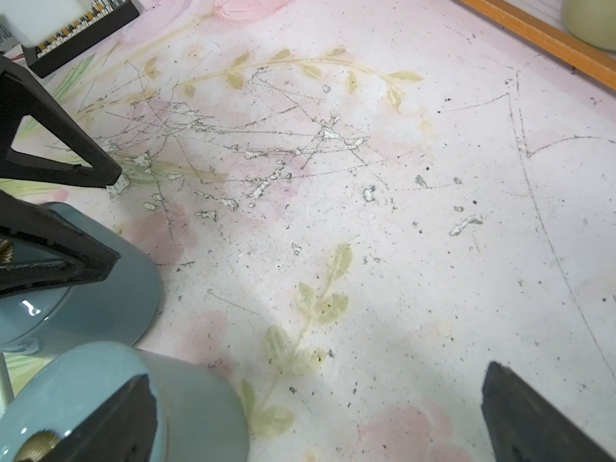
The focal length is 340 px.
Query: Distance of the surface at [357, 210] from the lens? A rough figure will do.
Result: 0.24 m
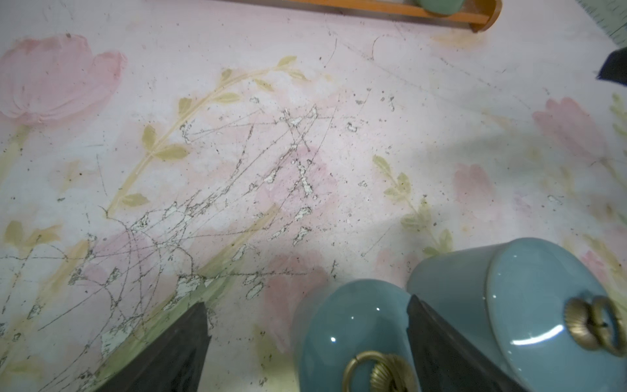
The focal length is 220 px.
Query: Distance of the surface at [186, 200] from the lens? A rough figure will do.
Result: 0.19 m
